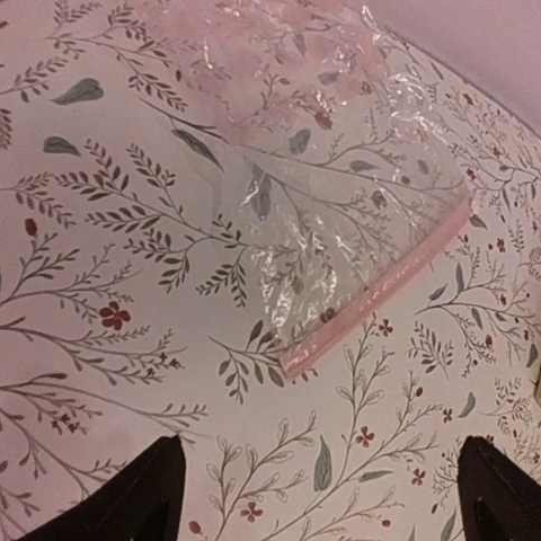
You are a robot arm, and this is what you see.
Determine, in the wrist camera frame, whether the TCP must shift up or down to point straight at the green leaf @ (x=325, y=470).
down

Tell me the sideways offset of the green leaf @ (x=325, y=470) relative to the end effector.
3 mm to the right

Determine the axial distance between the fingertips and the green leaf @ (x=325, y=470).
~74 mm

